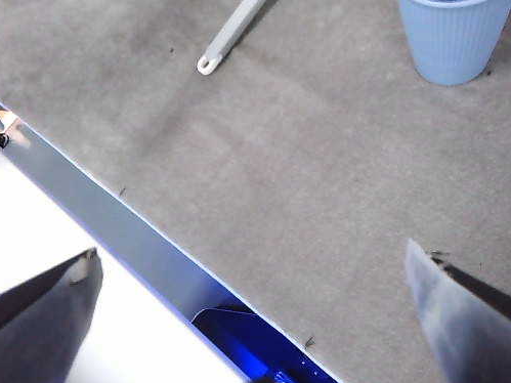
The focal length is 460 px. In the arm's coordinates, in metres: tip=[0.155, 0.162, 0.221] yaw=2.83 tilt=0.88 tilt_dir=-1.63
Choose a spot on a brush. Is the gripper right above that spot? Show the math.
Brush: pixel (252, 4)
Going straight down, the gripper lands at: (344, 347)
Gap right in the image: about -0.061 m
Gap up in the image: about 0.309 m
Image right, in the arm's axes = (cos(yaw), sin(yaw)) = (cos(2.83), sin(2.83)) = (-0.952, 0.307)
Image up, in the arm's axes = (-sin(yaw), cos(yaw)) = (-0.307, -0.952)
Move = gap right * image right + gap up * image up = -0.061 * (-0.952, 0.307) + 0.309 * (-0.307, -0.952) = (-0.037, -0.313) m
Target = tip + move = (0.155, 0.162) + (-0.037, -0.313) = (0.118, -0.151) m
Length of the move = sqrt((-0.037)^2 + (-0.313)^2) = 0.315 m
Lined up (within 0.02 m)? 0.315 >= 0.02, so no
